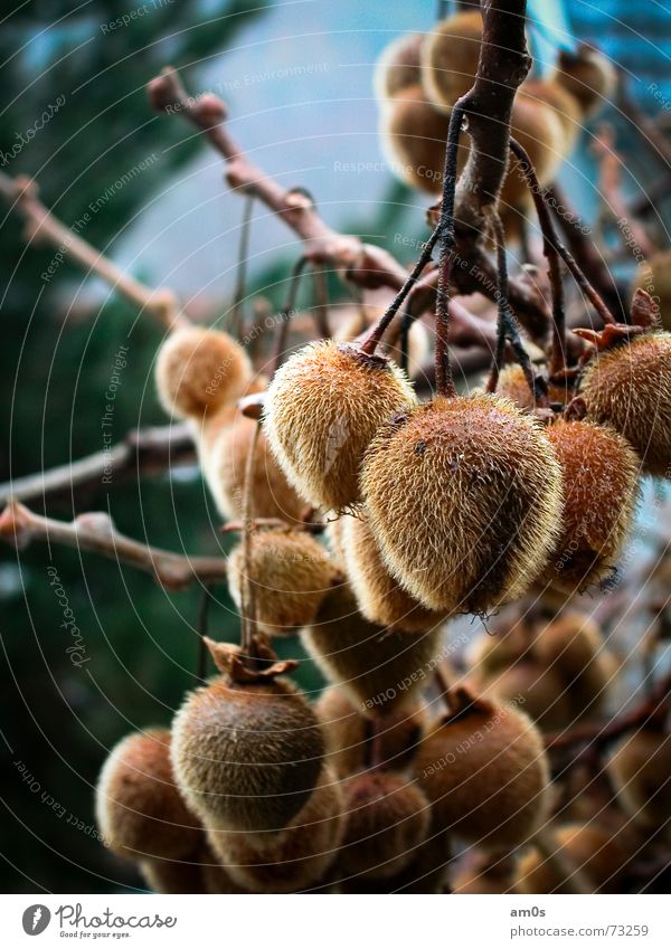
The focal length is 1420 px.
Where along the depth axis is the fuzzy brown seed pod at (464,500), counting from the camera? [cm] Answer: 29.2 cm from the camera.
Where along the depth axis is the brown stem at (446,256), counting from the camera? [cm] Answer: 30.6 cm from the camera.
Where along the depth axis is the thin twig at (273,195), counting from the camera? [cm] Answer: 45.6 cm from the camera.
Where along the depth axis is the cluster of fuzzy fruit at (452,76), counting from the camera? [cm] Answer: 43.8 cm from the camera.
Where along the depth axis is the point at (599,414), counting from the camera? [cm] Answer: 32.2 cm from the camera.
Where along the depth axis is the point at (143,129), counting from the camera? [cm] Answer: 52.1 cm from the camera.
